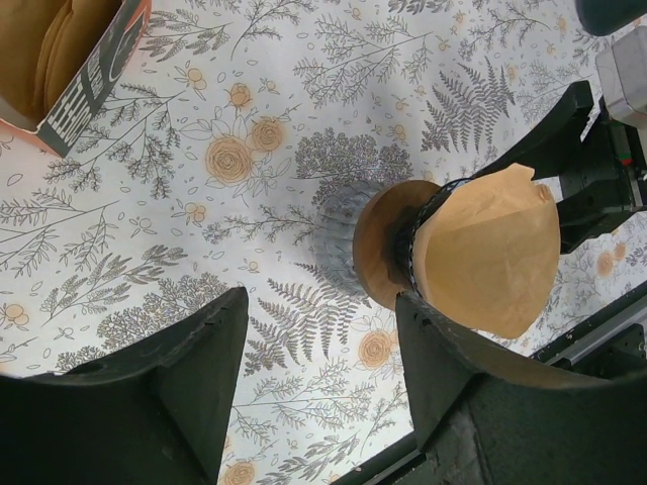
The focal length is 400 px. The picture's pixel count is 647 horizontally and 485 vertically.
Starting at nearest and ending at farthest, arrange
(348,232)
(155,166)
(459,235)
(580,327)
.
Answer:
(459,235)
(155,166)
(348,232)
(580,327)

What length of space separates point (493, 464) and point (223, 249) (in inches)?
11.59

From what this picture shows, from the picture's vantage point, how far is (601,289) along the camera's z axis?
579 millimetres

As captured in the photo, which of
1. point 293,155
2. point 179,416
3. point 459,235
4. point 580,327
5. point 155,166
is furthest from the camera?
point 580,327

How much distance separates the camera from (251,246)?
0.35 metres

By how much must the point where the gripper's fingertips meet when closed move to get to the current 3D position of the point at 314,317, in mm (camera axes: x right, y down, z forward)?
(-8, 49, 229)

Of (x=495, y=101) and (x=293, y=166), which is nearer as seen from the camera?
(x=293, y=166)

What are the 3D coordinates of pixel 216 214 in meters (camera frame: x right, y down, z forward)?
(-0.091, -0.027, 0.332)

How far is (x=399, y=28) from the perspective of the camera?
397 millimetres

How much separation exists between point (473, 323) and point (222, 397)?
0.542 feet

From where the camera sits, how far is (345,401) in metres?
0.40

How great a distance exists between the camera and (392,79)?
39.7 centimetres

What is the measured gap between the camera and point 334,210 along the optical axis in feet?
1.24

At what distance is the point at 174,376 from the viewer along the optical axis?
0.08 m

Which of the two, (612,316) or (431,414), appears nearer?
(431,414)

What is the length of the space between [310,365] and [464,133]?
11.92 inches

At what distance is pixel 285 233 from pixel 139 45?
0.615ft

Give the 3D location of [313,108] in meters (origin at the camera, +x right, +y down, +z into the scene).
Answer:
(-0.010, -0.127, 0.363)

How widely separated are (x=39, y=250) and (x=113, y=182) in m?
0.07

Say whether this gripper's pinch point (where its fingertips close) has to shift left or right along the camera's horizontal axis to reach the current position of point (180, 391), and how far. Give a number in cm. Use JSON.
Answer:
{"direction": "left", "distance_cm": 2.8}

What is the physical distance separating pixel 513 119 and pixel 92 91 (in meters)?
0.44

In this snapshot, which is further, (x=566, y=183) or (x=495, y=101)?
(x=495, y=101)

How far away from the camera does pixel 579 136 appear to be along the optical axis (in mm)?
279

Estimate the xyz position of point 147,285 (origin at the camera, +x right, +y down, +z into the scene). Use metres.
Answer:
(-0.141, 0.031, 0.312)

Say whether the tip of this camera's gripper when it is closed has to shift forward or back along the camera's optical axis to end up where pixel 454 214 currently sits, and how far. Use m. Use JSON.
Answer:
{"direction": "forward", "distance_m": 0.067}

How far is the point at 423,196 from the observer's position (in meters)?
0.29

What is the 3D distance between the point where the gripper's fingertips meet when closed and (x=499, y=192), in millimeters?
130
